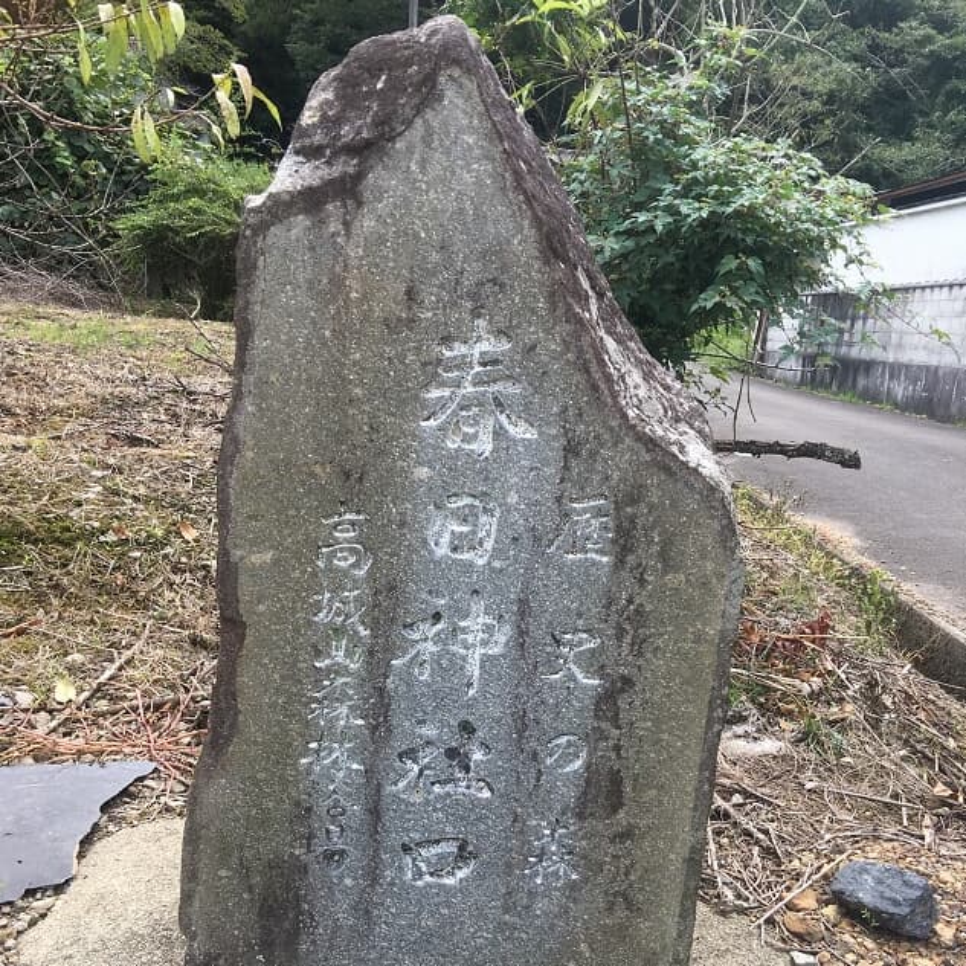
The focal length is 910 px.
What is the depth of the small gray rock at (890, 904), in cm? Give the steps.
Edge pixels: (833, 875), (937, 920)
Actual span ≈ 30.0 cm
Span in the image = sqrt((937 - 833)^2 + (920 - 875)^2) = 113 px
Distance from the camera = focal length * actual span / span in the image = 910 * 30.0 / 113 = 241.6 cm
